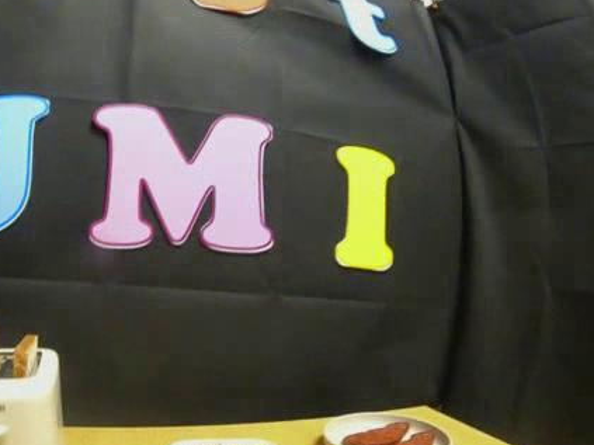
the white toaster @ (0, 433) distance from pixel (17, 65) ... 74.4 cm.
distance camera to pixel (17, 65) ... 70.5 cm.
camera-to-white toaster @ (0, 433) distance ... 29.0 cm.
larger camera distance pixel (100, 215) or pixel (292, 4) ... Pixel (292, 4).
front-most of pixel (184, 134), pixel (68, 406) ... Pixel (68, 406).
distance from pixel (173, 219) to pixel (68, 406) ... 42.7 cm.
